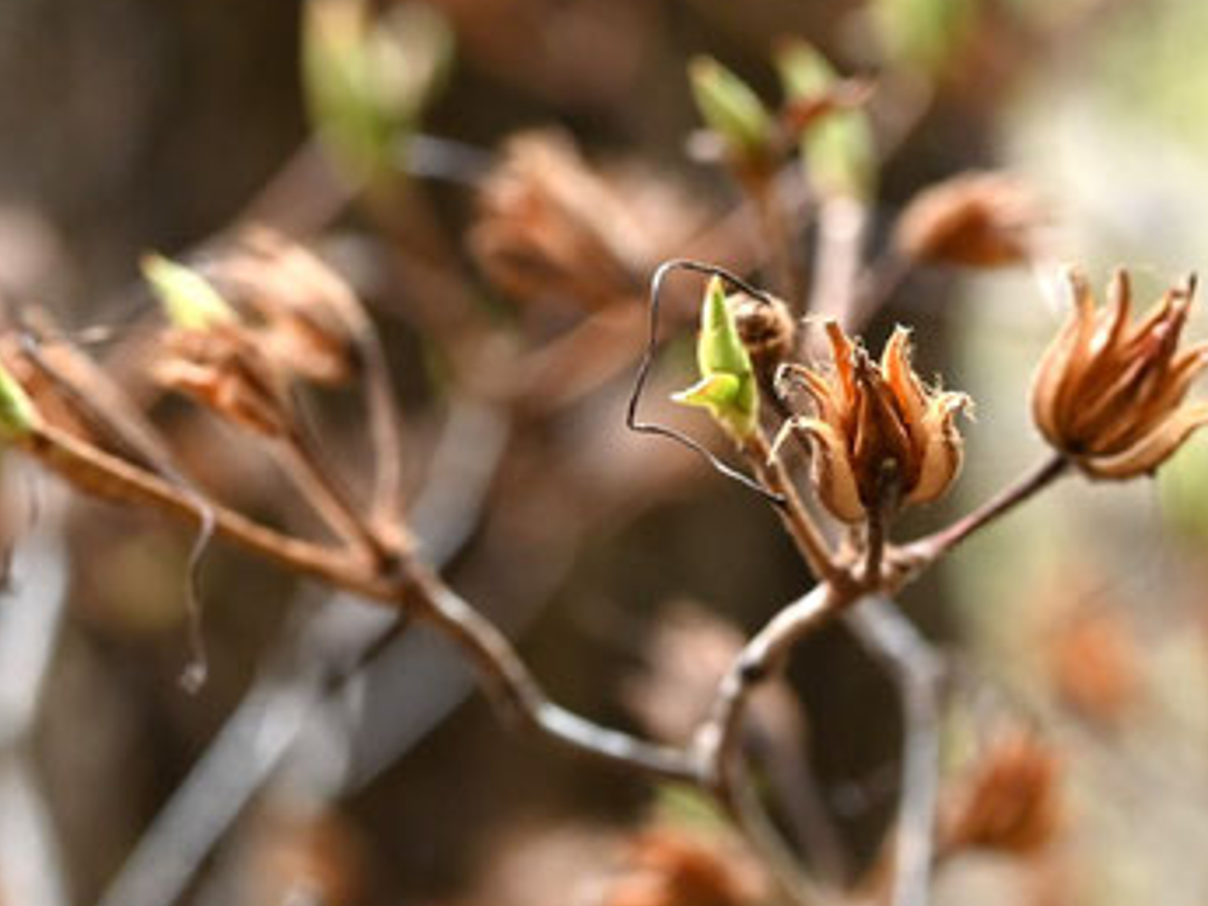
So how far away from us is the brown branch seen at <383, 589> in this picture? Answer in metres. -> 0.171 metres
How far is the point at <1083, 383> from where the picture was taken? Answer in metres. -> 0.157 metres
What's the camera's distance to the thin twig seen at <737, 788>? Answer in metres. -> 0.171 metres
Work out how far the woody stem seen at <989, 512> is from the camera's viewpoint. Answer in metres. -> 0.154 metres
